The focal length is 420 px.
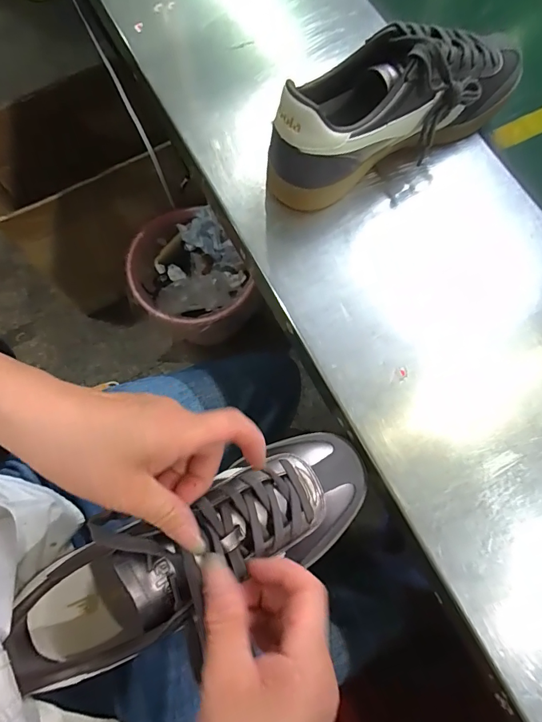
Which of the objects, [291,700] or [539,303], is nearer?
[291,700]

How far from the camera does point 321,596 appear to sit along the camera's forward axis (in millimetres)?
233

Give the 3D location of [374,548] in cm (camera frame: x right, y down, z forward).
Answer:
(21.7, 39.2, 87.6)

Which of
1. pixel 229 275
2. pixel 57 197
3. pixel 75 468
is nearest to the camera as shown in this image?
pixel 75 468

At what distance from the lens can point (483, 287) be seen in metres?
0.414

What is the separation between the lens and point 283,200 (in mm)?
387

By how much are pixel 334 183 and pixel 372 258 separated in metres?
0.083

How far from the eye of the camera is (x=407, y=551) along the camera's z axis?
2.642 ft

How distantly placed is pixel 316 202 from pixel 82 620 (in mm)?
389

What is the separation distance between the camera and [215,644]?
213 millimetres

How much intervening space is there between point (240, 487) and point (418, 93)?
0.341 m

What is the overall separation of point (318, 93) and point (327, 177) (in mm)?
74

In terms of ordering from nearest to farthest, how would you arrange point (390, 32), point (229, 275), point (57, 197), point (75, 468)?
point (75, 468)
point (390, 32)
point (57, 197)
point (229, 275)

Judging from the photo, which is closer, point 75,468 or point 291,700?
point 291,700

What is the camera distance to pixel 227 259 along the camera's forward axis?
2.885ft

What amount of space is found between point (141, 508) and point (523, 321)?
1.242ft

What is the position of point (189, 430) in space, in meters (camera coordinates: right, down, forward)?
(-0.045, 0.039, 0.232)

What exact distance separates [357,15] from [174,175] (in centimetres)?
46.4

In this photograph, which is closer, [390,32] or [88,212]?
[390,32]

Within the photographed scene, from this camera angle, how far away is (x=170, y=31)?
0.457m

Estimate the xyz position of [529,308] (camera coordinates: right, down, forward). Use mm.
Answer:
(248, -50, 401)

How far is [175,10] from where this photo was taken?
459 millimetres

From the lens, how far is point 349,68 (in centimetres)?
34.9
